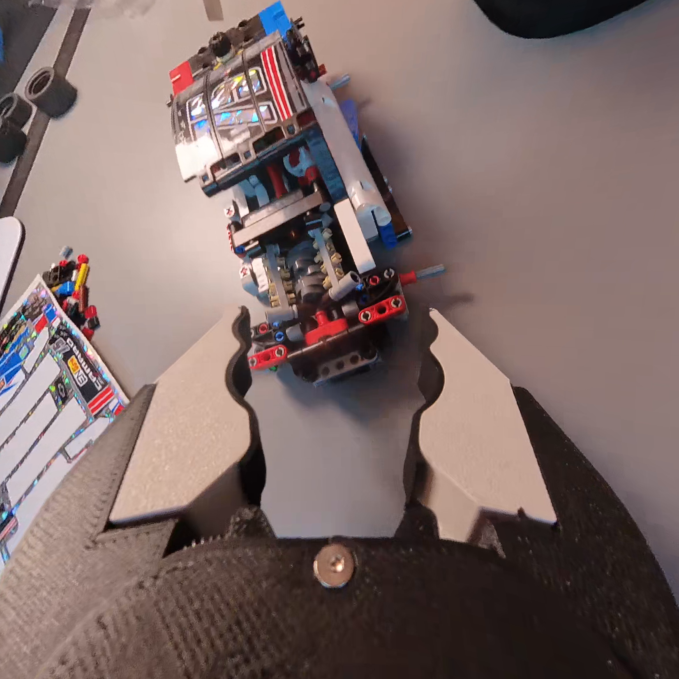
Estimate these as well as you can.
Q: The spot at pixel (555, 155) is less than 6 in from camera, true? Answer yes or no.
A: no
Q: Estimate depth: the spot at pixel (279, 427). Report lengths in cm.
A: roughly 18.9 cm
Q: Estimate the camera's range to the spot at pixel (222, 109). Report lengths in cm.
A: roughly 16.8 cm
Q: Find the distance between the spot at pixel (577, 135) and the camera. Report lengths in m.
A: roughly 0.182 m
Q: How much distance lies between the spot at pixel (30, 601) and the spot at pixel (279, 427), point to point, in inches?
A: roughly 5.6 in
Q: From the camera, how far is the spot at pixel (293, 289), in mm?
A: roughly 175 mm
